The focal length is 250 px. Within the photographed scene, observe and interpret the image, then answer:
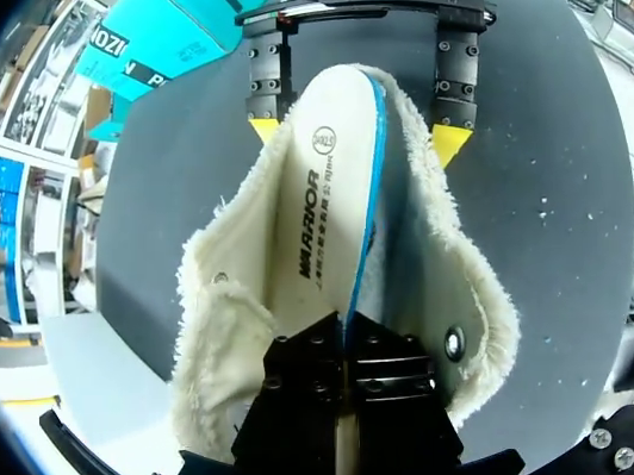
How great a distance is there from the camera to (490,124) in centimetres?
12.2

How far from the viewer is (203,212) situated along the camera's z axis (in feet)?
0.67

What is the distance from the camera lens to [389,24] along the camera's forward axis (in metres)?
0.15

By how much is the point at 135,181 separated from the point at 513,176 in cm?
39.7

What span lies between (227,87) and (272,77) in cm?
13.3

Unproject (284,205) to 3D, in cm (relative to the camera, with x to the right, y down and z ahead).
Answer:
(-1.6, -1.5, 11.9)

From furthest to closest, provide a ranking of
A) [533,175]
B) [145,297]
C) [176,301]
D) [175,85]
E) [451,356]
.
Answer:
1. [175,85]
2. [145,297]
3. [176,301]
4. [533,175]
5. [451,356]

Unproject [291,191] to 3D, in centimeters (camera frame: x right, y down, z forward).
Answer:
(-1.2, -2.1, 11.5)

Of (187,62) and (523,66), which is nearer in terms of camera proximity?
(523,66)

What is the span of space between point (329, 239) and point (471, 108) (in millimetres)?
90

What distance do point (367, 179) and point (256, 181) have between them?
4.5 cm

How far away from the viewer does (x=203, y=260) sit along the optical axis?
0.07 metres

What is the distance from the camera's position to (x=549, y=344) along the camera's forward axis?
9.7 centimetres

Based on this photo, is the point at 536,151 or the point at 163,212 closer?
the point at 536,151

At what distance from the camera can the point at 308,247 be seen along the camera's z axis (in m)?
0.11

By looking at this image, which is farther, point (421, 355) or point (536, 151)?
point (536, 151)

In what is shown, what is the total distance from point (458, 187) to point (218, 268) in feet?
0.43

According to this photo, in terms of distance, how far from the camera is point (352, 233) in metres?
0.10

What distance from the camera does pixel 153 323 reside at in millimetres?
231

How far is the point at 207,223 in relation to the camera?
0.20 m

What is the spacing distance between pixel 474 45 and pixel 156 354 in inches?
14.97

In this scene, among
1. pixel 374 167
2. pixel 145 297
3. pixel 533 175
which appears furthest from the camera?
pixel 145 297

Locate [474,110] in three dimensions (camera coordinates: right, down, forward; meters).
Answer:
(0.071, -0.059, 0.088)
